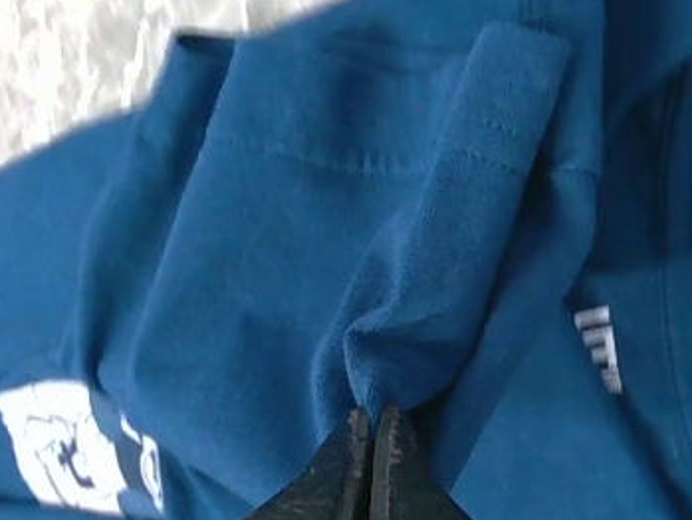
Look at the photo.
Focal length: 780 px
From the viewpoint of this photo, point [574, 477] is 203 mm away.
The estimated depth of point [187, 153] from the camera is 251 mm.
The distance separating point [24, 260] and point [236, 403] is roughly 156 mm.
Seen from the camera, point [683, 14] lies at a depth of 162 mm.
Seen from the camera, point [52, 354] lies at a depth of 321 mm.
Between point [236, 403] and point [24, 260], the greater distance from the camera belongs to point [24, 260].
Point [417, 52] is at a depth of 196 mm.
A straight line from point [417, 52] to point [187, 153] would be 89 mm long.
